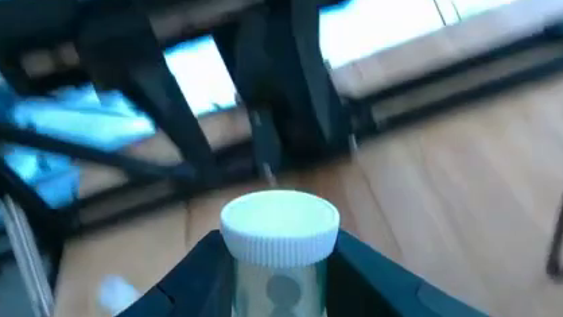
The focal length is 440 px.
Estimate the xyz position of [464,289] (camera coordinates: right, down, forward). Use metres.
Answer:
(0.162, 0.117, 0.402)

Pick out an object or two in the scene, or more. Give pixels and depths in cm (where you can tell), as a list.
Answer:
- clear white-capped bottle (274,300)
- white cap (279,228): 9.0 cm

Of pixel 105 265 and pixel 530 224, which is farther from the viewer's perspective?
pixel 105 265

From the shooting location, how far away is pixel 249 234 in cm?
8.8

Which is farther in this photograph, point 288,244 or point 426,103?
point 426,103

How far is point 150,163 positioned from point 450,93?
0.379 m

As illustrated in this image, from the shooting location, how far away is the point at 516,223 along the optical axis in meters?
0.432

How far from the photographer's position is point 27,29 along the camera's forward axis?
0.153 m

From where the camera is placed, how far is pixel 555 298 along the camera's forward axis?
0.377 meters

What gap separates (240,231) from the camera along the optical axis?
9.0 centimetres

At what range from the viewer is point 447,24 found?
0.665m

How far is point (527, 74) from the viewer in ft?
1.772

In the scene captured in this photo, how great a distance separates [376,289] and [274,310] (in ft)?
0.090

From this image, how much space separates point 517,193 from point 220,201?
0.331 m

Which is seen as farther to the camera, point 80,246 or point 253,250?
point 80,246

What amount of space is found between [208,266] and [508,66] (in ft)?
1.886

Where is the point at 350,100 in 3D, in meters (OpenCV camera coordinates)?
(0.091, -0.077, 0.596)

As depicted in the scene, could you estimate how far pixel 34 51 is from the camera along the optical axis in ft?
0.518
